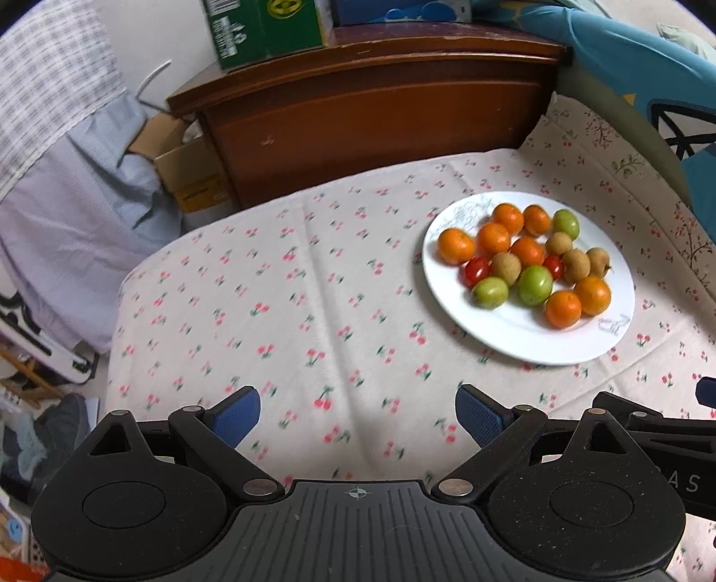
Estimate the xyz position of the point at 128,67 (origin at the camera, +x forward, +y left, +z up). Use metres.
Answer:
(0.474, 0.531, 0.555)

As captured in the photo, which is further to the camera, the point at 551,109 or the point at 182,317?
the point at 551,109

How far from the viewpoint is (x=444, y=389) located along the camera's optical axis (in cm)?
22.7

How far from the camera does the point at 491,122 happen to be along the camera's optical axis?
366 mm

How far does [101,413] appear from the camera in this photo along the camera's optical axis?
23.78 inches

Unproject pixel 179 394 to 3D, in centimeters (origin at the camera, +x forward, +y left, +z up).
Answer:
(24.9, 15.3, -7.3)

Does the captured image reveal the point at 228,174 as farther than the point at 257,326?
Yes

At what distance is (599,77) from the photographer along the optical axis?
24.2 cm

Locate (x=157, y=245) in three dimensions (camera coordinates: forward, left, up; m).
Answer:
(0.520, 0.366, 0.115)

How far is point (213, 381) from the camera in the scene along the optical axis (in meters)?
0.253

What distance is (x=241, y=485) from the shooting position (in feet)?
0.197

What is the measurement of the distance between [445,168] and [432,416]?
0.299 m

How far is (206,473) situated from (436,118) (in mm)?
423

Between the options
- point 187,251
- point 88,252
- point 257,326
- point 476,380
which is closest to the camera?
point 476,380

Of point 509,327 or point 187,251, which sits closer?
point 509,327

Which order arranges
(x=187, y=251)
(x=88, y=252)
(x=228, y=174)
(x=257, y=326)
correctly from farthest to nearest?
(x=88, y=252) > (x=228, y=174) > (x=187, y=251) > (x=257, y=326)

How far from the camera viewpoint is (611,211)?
29.4 cm

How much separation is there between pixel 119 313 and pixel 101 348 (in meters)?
0.314

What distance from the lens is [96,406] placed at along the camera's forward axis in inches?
24.04

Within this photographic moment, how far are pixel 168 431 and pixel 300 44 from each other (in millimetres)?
350

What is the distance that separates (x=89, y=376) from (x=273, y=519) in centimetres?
95.3

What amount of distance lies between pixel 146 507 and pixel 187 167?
0.558 metres

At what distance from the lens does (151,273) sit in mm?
341
